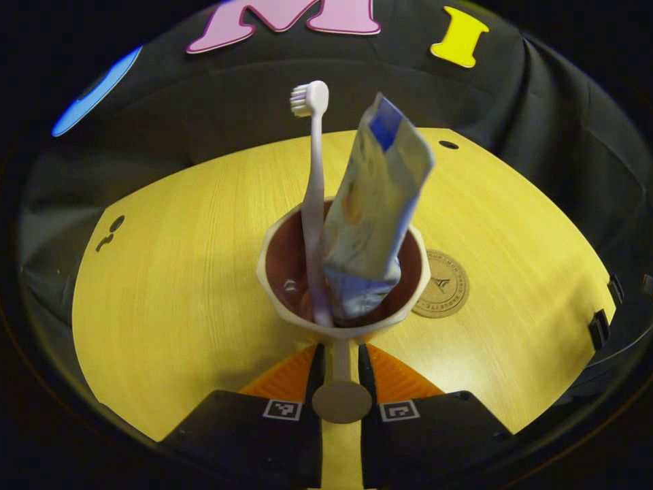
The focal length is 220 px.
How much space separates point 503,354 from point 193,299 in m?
0.366

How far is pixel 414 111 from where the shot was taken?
0.428 metres

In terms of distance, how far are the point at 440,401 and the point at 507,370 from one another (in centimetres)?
19.1

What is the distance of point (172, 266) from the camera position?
0.828 feet

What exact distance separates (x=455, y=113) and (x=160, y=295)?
80.2 cm

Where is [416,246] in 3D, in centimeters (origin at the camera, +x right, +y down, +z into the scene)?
(4.3, 0.0, 9.7)

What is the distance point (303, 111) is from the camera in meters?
0.088

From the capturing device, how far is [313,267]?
0.114 metres

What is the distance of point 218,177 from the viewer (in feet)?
1.249

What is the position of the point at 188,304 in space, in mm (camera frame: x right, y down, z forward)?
(-168, 79, 216)

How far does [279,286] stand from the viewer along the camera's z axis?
109mm

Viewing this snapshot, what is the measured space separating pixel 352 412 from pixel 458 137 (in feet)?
2.318

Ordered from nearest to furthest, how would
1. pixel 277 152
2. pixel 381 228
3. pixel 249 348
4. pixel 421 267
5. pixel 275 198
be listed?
pixel 381 228
pixel 421 267
pixel 249 348
pixel 275 198
pixel 277 152

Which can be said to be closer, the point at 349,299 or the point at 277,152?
the point at 349,299

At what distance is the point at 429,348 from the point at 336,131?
0.512 meters

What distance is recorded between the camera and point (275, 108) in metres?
0.356

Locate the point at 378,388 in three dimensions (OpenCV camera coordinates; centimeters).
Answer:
(2.3, 7.5, 7.9)

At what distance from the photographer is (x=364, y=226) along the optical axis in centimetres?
7.1

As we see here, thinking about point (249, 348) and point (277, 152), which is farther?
point (277, 152)

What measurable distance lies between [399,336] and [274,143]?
19.58 inches

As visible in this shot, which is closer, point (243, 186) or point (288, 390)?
point (288, 390)

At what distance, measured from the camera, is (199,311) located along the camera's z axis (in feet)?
0.690

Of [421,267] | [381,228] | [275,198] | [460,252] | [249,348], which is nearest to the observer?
[381,228]
